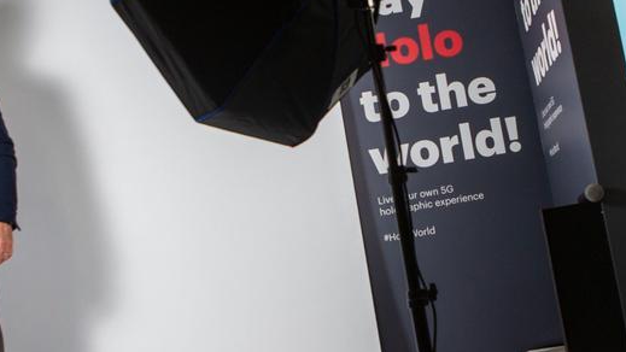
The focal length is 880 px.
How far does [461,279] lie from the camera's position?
322 cm

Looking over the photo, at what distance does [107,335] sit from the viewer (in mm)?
3142

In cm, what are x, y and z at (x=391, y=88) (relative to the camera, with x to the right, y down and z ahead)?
(30, -33, 330)

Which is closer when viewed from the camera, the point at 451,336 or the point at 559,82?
the point at 559,82

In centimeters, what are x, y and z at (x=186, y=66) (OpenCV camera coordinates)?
(-24, -21, 170)

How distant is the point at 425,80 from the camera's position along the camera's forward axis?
329 centimetres

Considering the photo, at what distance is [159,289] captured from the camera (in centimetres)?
315

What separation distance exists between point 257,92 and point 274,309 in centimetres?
149

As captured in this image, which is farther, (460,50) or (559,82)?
(460,50)

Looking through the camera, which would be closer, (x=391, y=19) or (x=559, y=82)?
(x=559, y=82)

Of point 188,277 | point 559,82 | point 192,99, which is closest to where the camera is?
point 192,99

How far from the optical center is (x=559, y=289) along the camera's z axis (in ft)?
7.56

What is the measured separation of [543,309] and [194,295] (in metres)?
1.26

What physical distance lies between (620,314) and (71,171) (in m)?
1.92

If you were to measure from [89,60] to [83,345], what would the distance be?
3.31ft

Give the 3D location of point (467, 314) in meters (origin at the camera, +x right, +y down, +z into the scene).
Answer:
(0.56, 0.50, 3.21)

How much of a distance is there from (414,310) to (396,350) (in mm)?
1519

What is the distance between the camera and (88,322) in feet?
10.3

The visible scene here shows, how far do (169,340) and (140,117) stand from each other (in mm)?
797

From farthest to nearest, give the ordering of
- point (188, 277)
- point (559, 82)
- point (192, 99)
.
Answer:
point (188, 277) > point (559, 82) > point (192, 99)

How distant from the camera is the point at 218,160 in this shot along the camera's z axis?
10.4ft

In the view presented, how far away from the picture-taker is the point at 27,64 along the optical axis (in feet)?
10.5

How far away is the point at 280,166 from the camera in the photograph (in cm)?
316
